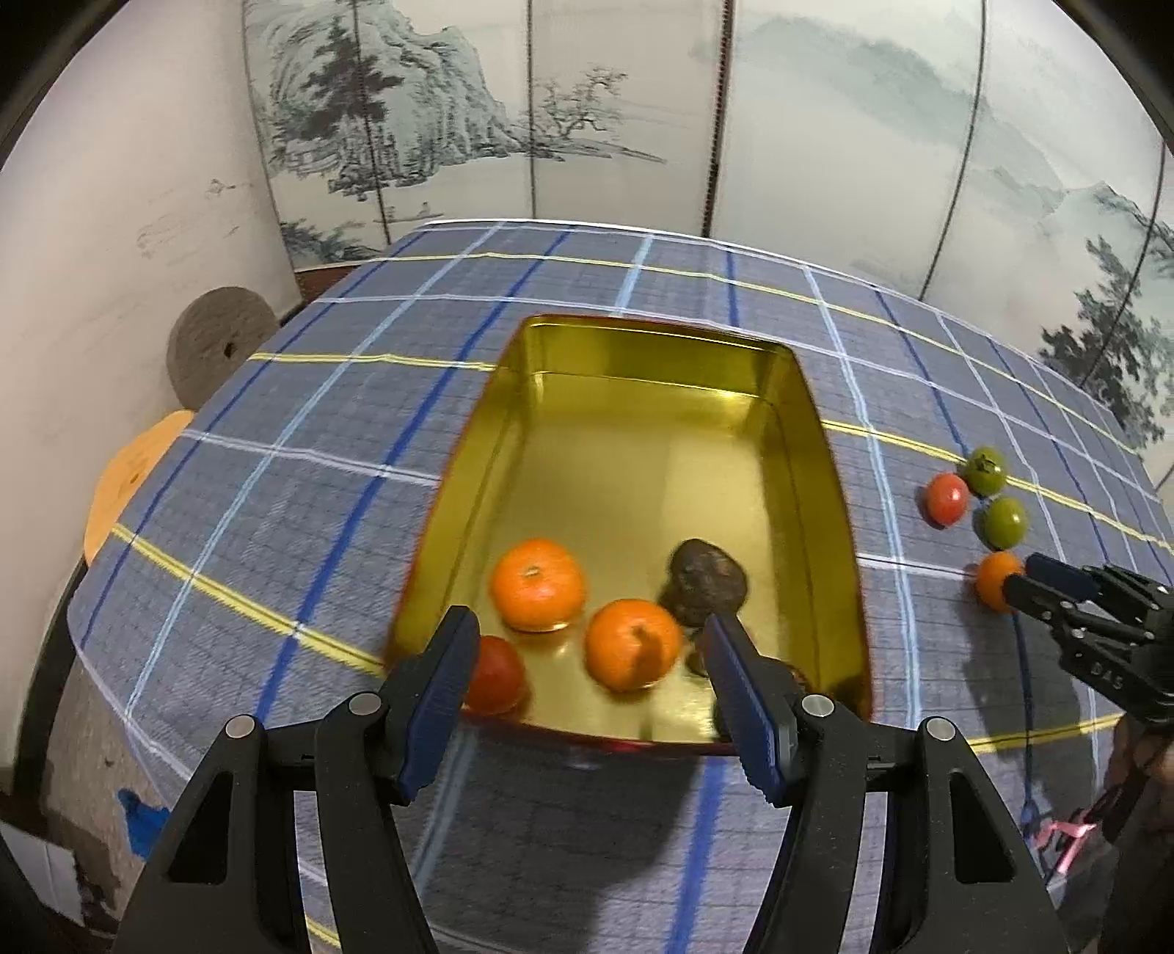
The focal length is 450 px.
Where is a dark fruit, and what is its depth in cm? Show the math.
Location: (706, 583)
Edge pixels: (668, 558), (736, 616)
Span in the image = √((736 − 668)² + (616 − 558)²) = 89 px
Actual span ≈ 3.8 cm
Distance = focal length × actual span / span in the image = 450 × 3.8 / 89 = 19.2 cm
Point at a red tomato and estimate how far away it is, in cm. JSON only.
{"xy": [494, 676], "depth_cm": 15.6}
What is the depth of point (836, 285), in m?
0.46
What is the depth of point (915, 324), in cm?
41.6
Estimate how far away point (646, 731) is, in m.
0.17
